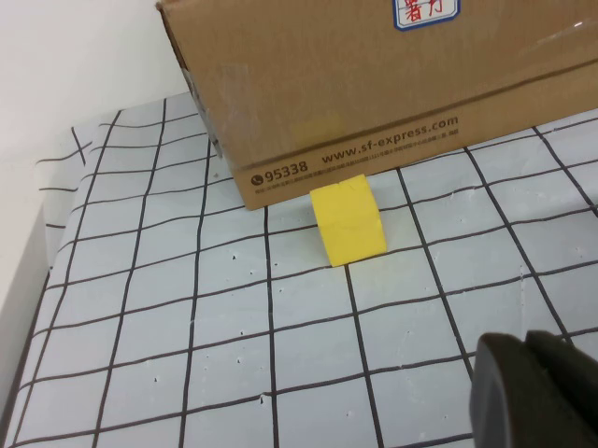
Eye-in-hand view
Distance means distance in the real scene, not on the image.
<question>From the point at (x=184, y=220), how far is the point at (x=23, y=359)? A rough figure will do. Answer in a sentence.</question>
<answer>The distance from the point at (x=184, y=220) to the point at (x=23, y=359) is 6 inches.</answer>
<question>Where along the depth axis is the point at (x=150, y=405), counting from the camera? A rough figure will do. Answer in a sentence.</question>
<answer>Measured from the camera, the point at (x=150, y=405) is 13 inches away.</answer>
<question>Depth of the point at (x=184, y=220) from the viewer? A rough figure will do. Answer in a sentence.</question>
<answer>Seen from the camera, the point at (x=184, y=220) lies at a depth of 17 inches.</answer>
